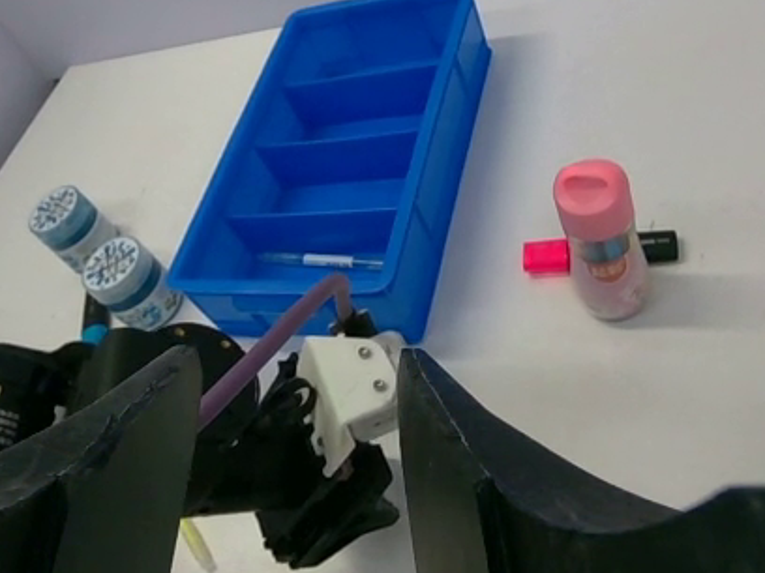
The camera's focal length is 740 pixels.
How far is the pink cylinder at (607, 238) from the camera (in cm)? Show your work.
Real size ≈ 3.9 cm
Edge pixels: (570, 247), (636, 232)
Apparent size = √((636 − 570)² + (247 − 232)²) = 68 px
Depth = focal length × real size ÷ apparent size = 740 × 3.9 ÷ 68 = 42.4 cm
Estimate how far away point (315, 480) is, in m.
0.374
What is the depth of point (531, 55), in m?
0.696
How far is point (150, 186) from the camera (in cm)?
82.6
